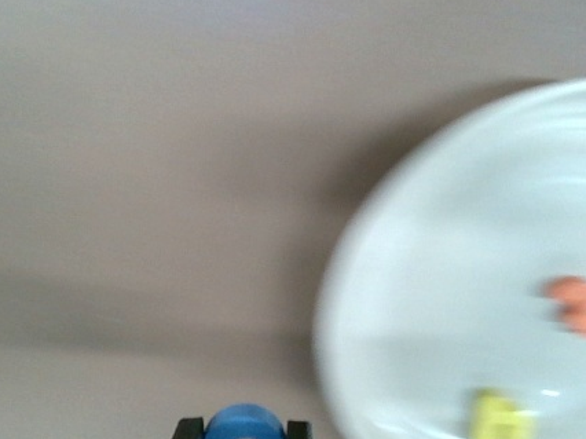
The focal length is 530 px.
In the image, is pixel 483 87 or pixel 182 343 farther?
pixel 182 343

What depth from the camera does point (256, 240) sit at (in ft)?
0.747

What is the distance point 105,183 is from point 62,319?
6.9 cm

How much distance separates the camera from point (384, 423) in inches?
9.44

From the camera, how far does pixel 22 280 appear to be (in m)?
0.232

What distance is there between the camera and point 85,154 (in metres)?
0.216

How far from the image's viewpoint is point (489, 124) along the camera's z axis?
0.635ft

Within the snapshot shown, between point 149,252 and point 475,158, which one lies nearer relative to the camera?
point 475,158

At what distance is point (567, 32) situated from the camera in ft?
0.671

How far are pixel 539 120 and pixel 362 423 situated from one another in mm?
145

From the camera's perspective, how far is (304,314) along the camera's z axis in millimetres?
239

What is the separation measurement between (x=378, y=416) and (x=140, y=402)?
11.4 centimetres

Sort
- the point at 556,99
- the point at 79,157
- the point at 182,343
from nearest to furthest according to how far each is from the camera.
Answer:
the point at 556,99, the point at 79,157, the point at 182,343

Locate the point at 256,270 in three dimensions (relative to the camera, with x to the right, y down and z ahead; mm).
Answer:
(-16, 23, 232)

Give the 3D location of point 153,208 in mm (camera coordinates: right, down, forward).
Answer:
(-59, -4, 223)

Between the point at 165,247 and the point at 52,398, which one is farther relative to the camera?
the point at 52,398

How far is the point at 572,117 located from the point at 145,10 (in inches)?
6.43

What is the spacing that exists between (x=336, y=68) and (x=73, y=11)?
0.327 feet

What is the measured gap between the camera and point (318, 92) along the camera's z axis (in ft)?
0.689

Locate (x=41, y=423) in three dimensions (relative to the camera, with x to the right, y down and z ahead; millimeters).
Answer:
(-126, 102, 255)

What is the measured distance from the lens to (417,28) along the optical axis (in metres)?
0.203

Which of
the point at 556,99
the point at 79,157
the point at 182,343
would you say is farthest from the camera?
the point at 182,343

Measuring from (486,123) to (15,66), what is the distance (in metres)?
0.177
